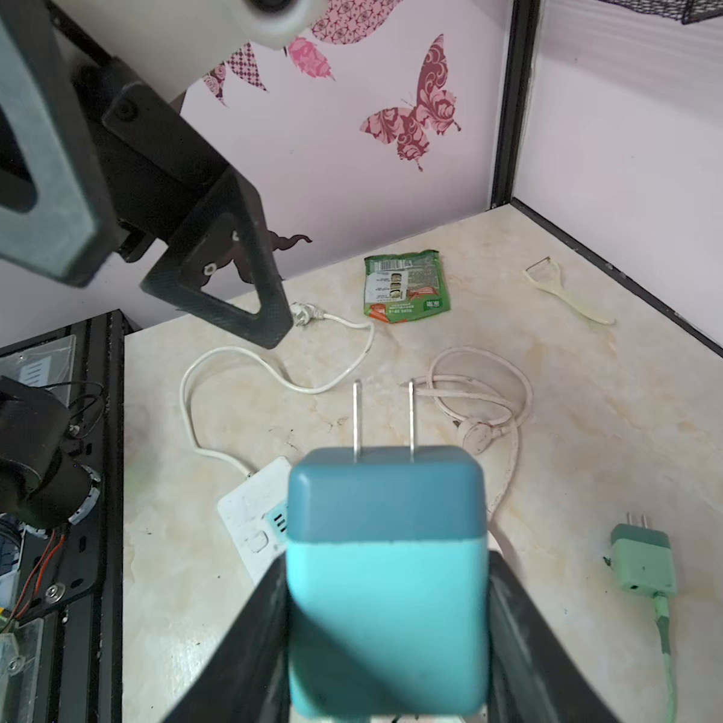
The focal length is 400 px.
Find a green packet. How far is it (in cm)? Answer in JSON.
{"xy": [405, 288], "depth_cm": 62.4}
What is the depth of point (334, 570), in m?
0.078
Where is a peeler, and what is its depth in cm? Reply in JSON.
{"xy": [565, 294], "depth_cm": 59.4}
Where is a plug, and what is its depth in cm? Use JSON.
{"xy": [387, 564], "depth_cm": 7.8}
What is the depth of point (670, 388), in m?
0.479
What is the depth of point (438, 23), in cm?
60.2
